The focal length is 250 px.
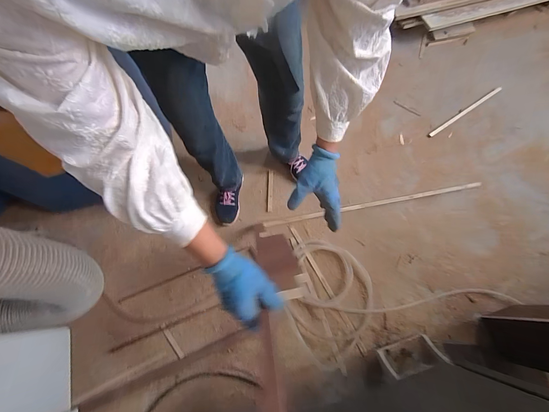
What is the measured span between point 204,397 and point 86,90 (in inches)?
40.10

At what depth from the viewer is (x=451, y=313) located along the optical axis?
0.974 m

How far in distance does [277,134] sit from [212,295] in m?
0.659

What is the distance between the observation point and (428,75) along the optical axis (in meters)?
1.433

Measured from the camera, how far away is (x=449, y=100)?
1342mm

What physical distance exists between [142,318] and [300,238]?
685mm

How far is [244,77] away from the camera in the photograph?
129.1 cm

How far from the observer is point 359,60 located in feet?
1.233

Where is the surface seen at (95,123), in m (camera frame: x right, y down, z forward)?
(-0.178, -0.082, 0.251)

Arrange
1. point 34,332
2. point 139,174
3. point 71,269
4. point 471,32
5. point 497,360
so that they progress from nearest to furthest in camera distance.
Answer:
1. point 139,174
2. point 34,332
3. point 71,269
4. point 497,360
5. point 471,32

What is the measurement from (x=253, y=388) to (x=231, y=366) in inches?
4.07

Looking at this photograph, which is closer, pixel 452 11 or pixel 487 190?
pixel 487 190

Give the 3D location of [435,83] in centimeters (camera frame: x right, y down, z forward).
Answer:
(89.3, -67.6, 140.2)

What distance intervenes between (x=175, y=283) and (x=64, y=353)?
513mm

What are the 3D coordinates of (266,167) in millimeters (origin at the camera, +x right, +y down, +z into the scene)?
(-37, -182, 1192)

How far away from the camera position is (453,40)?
1504 millimetres

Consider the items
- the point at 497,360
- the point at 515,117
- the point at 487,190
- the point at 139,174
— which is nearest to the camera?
the point at 139,174

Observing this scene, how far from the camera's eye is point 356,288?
38.64 inches

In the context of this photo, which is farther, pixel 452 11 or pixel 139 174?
pixel 452 11

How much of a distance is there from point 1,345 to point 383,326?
1.021 m

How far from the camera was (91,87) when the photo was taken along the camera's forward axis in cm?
23.0

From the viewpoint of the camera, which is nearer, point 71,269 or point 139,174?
point 139,174

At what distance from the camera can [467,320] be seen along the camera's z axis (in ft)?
3.161
